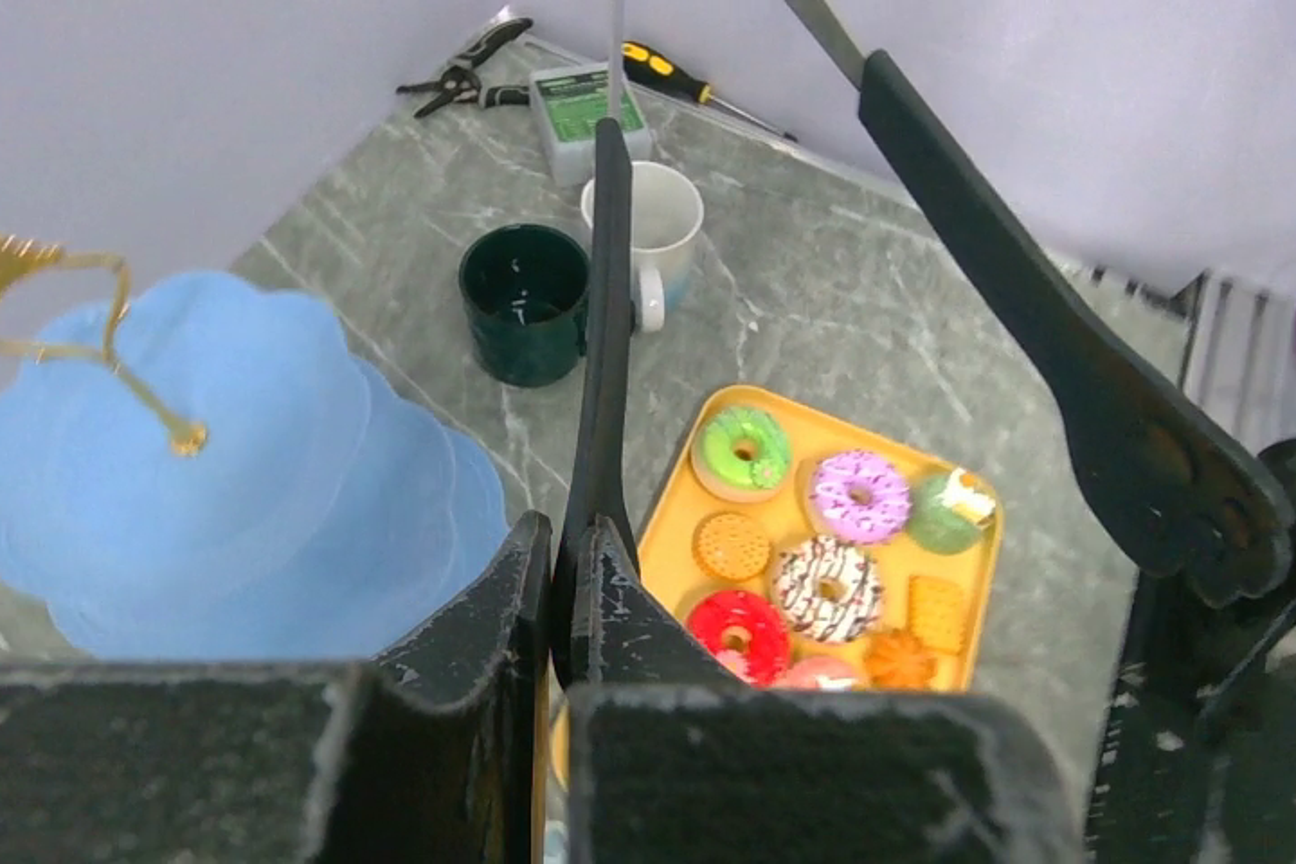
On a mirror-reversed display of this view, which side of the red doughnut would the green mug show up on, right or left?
right
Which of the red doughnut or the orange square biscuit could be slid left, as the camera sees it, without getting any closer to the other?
the red doughnut
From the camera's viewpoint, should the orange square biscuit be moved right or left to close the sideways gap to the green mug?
left
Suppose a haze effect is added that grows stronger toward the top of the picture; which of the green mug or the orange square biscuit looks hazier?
the green mug
